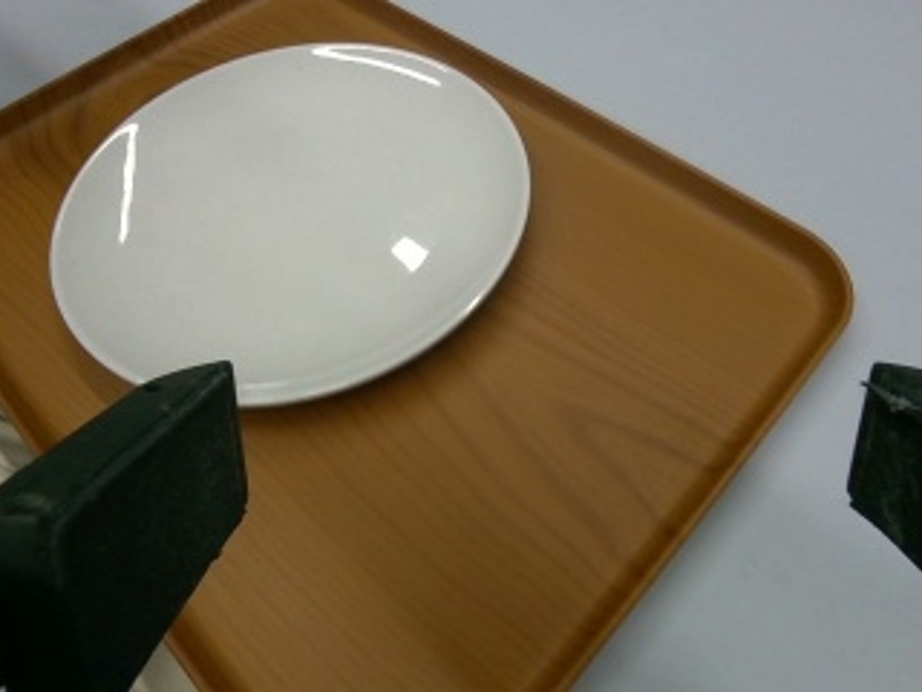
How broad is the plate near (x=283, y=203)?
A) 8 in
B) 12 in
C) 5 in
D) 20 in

A

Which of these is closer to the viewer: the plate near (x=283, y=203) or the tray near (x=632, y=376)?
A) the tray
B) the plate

A

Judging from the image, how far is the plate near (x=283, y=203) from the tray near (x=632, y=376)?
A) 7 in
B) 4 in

A

